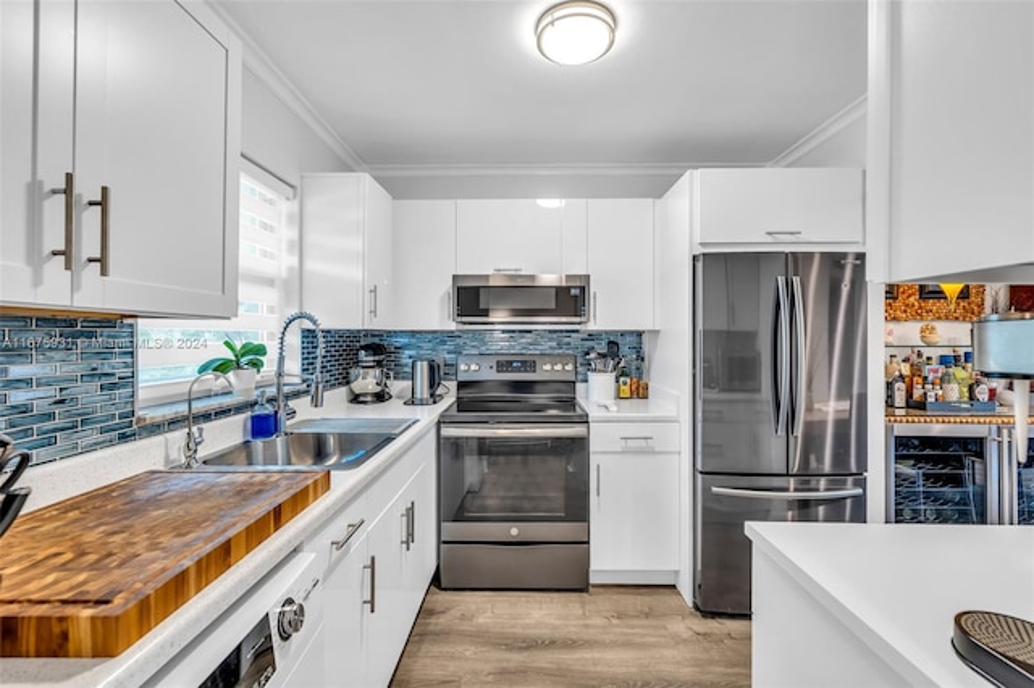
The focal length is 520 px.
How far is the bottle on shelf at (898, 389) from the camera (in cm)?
297.9
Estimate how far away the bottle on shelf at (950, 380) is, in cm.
299.1
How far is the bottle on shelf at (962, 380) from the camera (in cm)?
300.6
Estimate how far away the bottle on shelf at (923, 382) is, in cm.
302.3
